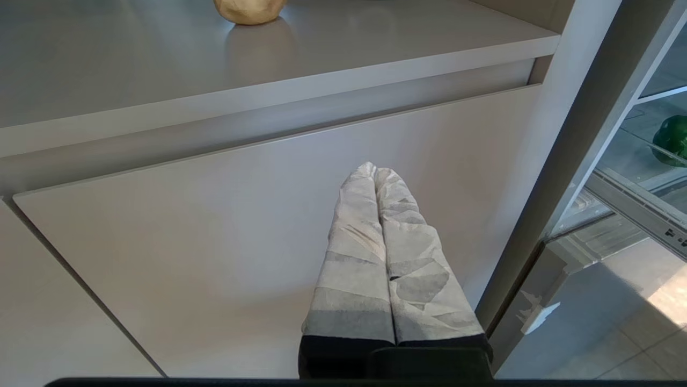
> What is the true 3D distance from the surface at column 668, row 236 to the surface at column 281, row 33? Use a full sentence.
The direct distance between the surface at column 668, row 236 and the surface at column 281, row 33 works out to 0.534 metres.
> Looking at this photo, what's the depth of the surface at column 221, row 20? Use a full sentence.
The surface at column 221, row 20 appears at a camera distance of 0.345 metres.
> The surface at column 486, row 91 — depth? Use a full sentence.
The camera is separated from the surface at column 486, row 91 by 0.346 metres.
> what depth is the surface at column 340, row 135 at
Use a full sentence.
Judging by eye, the surface at column 340, row 135 is 0.308 metres from the camera.
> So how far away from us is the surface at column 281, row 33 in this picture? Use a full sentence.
The range from the camera to the surface at column 281, row 33 is 0.324 metres.
